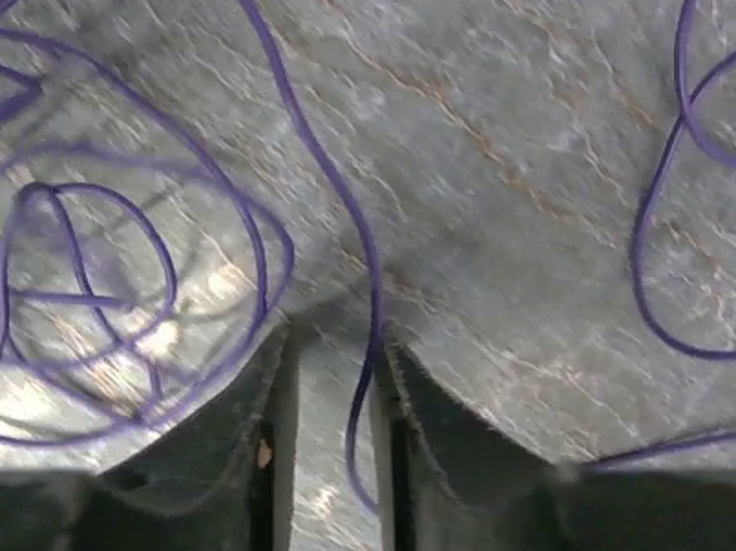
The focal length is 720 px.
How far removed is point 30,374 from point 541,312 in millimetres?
111

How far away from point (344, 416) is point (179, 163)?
0.07 metres

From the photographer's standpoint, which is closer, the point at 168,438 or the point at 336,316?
the point at 168,438

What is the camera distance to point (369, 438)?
6.37 inches

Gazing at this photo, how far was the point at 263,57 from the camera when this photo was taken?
0.13m

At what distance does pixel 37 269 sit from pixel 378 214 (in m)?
0.07

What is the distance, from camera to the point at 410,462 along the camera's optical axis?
8.2 centimetres

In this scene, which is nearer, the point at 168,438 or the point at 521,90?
the point at 168,438

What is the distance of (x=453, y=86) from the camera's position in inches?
5.24

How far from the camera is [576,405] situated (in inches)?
6.28

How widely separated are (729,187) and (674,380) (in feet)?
0.14

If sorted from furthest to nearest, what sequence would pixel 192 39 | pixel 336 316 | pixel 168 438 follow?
pixel 336 316, pixel 192 39, pixel 168 438

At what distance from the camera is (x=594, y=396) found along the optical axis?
0.521 ft

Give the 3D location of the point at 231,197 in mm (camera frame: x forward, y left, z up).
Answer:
(140, 27, 15)

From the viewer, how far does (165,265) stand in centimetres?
14.5

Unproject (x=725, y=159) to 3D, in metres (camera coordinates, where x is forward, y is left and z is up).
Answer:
(0.139, -0.069, 0.023)

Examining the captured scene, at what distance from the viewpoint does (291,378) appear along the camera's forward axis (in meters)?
0.13

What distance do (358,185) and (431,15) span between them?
34 mm

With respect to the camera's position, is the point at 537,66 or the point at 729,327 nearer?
the point at 537,66

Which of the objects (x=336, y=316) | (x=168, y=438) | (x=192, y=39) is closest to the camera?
(x=168, y=438)

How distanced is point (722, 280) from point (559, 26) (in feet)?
0.21

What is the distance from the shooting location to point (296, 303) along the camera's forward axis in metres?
0.15

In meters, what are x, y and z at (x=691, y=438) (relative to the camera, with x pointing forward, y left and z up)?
(0.163, -0.073, -0.037)
